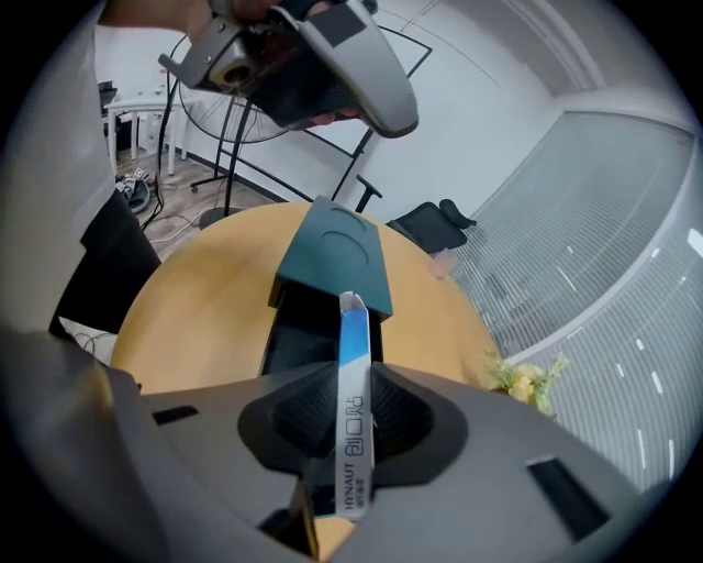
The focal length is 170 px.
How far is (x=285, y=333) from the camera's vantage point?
0.17 m

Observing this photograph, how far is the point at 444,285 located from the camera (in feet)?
1.89

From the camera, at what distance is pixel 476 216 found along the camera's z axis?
1085 mm

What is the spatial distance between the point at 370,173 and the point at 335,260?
132.5cm

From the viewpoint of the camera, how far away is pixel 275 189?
1.44 meters

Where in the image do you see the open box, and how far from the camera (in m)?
(303, 329), 0.185 m

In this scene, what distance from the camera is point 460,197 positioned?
3.650 feet

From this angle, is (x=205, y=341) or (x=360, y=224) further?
(x=360, y=224)

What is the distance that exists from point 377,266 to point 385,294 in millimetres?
52

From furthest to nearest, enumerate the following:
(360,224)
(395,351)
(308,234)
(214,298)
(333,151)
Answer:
1. (333,151)
2. (360,224)
3. (395,351)
4. (308,234)
5. (214,298)

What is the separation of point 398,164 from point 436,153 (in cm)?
31.0

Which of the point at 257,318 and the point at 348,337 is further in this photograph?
the point at 257,318

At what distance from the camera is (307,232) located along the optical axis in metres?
0.22

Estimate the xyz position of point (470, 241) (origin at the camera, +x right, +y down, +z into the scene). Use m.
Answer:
(0.844, -0.295, 1.046)

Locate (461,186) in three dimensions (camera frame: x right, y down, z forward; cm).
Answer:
(84.2, -75.1, 106.3)

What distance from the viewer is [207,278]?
168mm

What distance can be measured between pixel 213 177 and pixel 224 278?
5.651ft

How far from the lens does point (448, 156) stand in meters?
0.98
